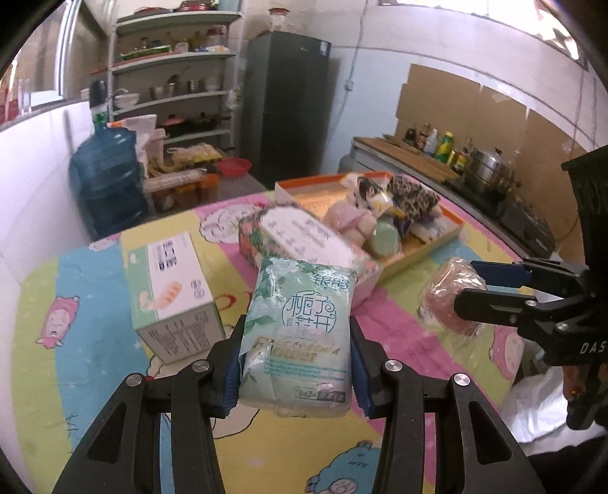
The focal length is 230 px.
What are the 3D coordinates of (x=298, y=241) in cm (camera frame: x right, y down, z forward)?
(-0.1, -1.8, 22.6)

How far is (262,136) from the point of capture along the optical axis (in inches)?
67.17

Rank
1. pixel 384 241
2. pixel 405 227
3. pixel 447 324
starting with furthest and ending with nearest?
pixel 405 227 → pixel 384 241 → pixel 447 324

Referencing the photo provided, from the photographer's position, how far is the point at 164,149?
1.52 metres

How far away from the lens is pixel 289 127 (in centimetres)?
179.2

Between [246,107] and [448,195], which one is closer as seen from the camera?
[448,195]

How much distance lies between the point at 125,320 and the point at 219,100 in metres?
2.19

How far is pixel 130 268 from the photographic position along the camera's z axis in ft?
0.54

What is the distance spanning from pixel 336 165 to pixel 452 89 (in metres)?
1.35

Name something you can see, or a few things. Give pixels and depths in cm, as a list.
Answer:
- green tissue pack (300,334): 9.7 cm
- bag (452,296): 11.8 cm
- green-and-white box (171,289): 15.6 cm

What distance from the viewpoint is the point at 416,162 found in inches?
41.15

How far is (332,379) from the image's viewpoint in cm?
8.7

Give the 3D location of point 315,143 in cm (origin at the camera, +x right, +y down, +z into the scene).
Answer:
(15.7, -113.8, 207.6)

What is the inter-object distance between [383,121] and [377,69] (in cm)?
47.5

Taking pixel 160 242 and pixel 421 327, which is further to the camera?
pixel 421 327

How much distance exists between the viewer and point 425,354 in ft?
0.69

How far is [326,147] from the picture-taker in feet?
7.09

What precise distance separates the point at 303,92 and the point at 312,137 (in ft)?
1.57
